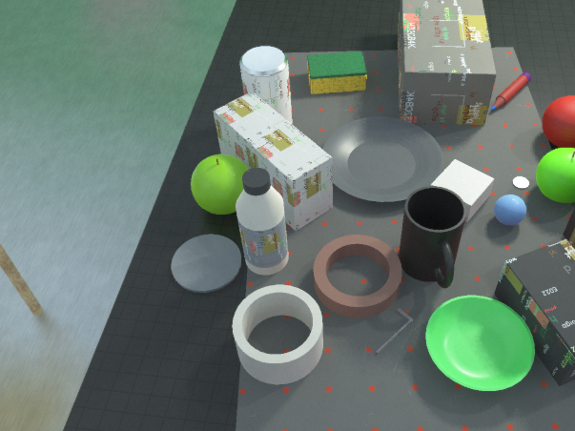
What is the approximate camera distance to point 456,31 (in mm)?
925

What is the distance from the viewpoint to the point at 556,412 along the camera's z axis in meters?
0.64

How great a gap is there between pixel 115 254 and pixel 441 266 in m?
1.36

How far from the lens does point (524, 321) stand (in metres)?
0.68

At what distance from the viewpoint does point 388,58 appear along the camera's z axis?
104.6cm

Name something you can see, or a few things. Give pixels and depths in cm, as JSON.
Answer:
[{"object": "plate", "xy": [383, 158], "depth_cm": 88.6}, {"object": "box", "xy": [443, 55], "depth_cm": 88.8}, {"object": "marker", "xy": [512, 90], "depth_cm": 95.0}, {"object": "sponge", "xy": [337, 72], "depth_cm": 96.9}]

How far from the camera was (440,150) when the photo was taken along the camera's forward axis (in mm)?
872

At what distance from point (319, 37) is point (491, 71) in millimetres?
349

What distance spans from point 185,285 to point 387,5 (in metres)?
0.69

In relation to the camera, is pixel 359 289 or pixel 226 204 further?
pixel 226 204

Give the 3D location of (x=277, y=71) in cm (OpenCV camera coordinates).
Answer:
(-1.3, -19.3, 84.3)

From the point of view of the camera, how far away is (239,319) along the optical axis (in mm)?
678

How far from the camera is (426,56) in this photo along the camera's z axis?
888 mm

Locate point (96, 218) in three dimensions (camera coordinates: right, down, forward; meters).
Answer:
(-0.594, 0.010, 1.992)

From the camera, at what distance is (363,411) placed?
0.65 meters

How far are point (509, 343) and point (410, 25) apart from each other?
1.660 ft
